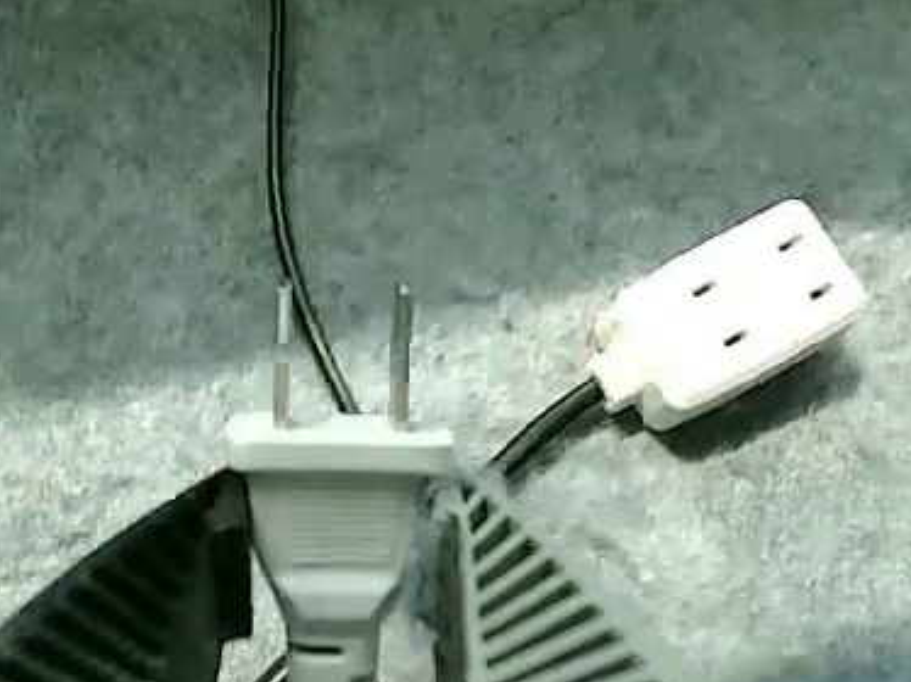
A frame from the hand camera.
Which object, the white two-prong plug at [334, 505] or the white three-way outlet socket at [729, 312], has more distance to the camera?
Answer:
Looks like the white three-way outlet socket.
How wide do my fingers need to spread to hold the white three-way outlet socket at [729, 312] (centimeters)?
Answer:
Probably around 3.1 cm.
